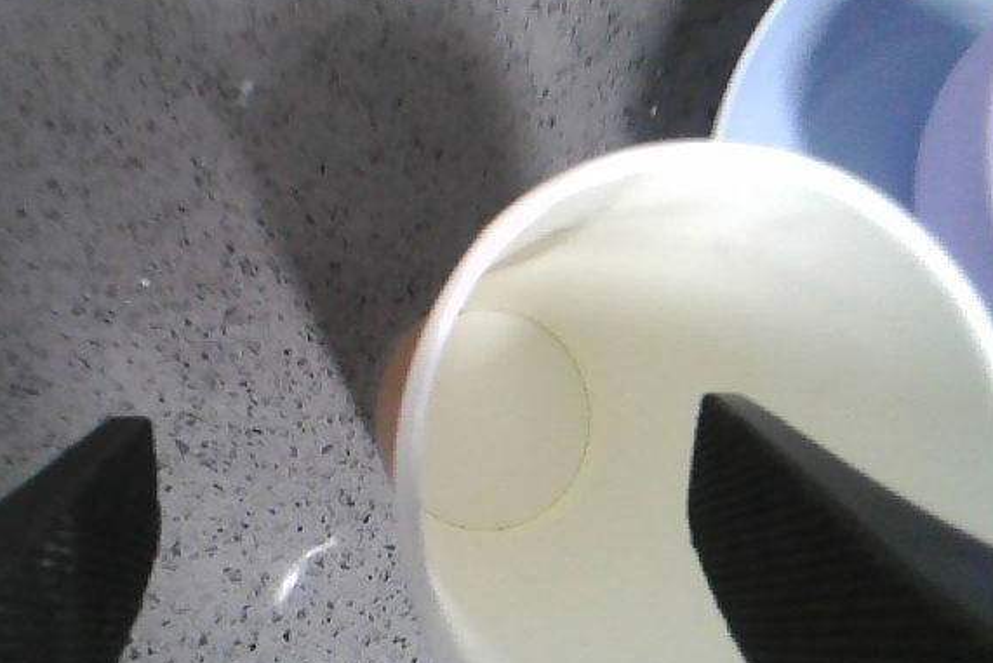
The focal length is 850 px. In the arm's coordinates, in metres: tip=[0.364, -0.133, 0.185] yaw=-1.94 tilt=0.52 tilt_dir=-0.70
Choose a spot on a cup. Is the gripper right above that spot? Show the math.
Cup: at (666, 274)
Where the gripper would land: (422, 458)
Error right in the image ≈ 0.055 m
Error up in the image ≈ 0.030 m
Image right, in the arm's axes = (cos(yaw), sin(yaw)) = (cos(-1.94), sin(-1.94)) = (-0.361, -0.933)
Image up, in the arm's axes = (-sin(yaw), cos(yaw)) = (0.933, -0.361)
Move = error right × image right + error up × image up = 0.055 × (-0.361, -0.933) + 0.030 × (0.933, -0.361) = (0.008, -0.062) m
Goal = tip + move = (0.364, -0.133) + (0.008, -0.062) = (0.372, -0.195) m
Length of the move = √(0.008² + (-0.062)²) = 0.063 m
Lined up (within 0.02 m)? 0.063 ≥ 0.02, so no
